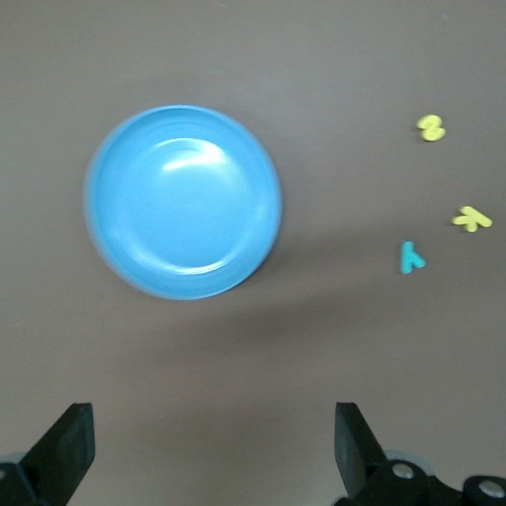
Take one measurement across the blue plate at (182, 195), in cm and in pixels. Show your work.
True span ≈ 19.8 cm
Opposite edges: (182, 105), (182, 298)
Span in the image = 298 - 105 = 193 px
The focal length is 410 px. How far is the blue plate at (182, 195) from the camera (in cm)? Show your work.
Depth = focal length * true span / span in the image = 410 * 19.8 / 193 = 42.1 cm
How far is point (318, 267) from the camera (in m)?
0.447
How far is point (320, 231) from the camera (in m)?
0.439
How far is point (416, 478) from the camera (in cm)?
10.1
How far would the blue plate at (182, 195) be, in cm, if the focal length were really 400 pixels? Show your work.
Depth = focal length * true span / span in the image = 400 * 19.8 / 193 = 41.0 cm
